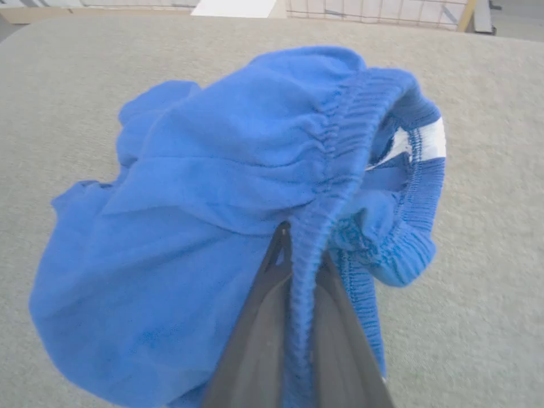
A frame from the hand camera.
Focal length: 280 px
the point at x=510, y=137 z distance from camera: 0.189 m
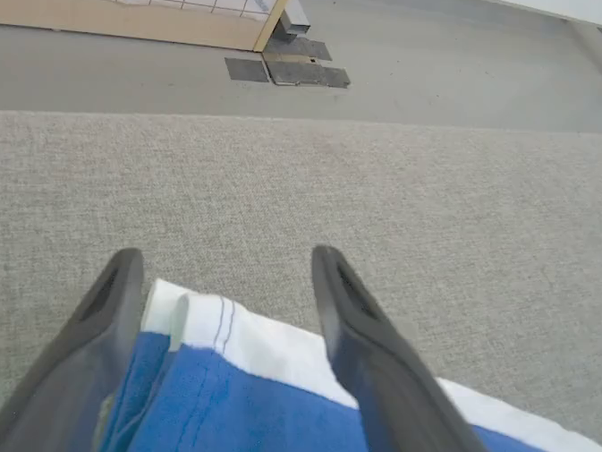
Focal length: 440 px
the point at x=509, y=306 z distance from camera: 0.211 m
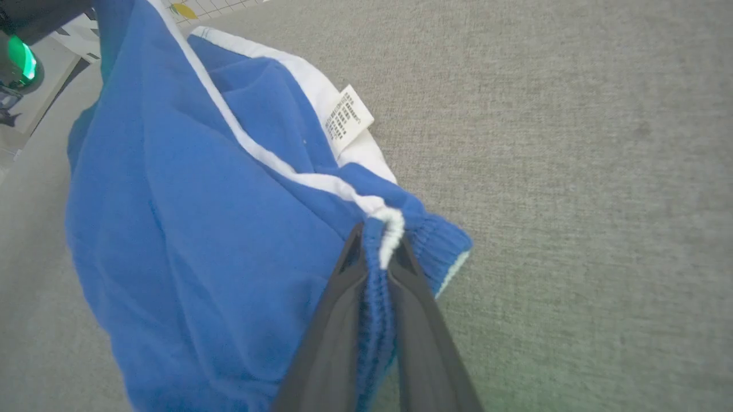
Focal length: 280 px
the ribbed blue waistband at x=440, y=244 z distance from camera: 0.100 m
